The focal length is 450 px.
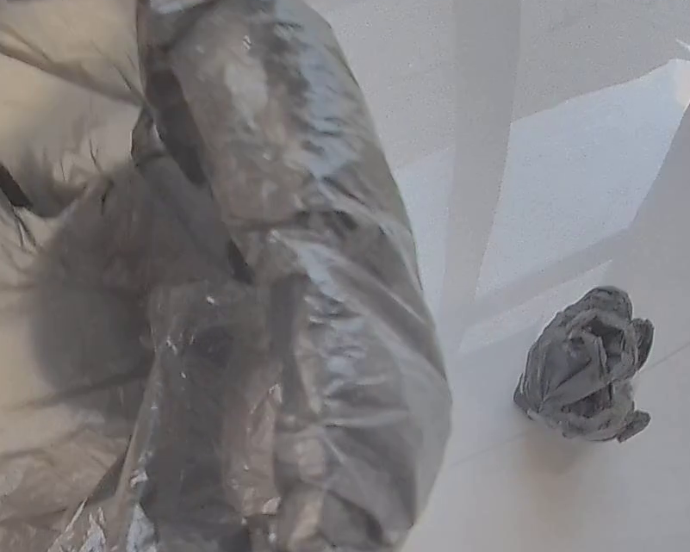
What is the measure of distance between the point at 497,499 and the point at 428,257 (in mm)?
258

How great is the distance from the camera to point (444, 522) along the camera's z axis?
0.383 metres

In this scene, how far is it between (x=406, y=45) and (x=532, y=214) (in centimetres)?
37.3

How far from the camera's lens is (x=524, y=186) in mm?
561

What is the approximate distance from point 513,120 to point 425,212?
197 mm

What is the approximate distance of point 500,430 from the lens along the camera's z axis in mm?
422

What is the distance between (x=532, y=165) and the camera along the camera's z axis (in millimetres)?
577

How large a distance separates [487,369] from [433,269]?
0.122m

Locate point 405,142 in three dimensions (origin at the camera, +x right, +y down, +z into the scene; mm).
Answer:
(84, -174, 623)

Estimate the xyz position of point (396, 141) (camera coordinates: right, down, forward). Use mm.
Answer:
(73, -176, 626)

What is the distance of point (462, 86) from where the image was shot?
0.669 metres

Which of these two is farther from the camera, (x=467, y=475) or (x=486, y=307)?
(x=486, y=307)

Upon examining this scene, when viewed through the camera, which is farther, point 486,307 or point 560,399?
point 486,307

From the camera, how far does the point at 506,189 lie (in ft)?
1.846

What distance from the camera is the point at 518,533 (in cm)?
37.2

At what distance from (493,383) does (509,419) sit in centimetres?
3.8

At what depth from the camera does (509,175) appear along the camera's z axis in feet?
1.880

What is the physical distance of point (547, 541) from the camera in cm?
36.6

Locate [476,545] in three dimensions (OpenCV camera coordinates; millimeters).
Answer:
(135, 227, 370)

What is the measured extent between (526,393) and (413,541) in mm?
162
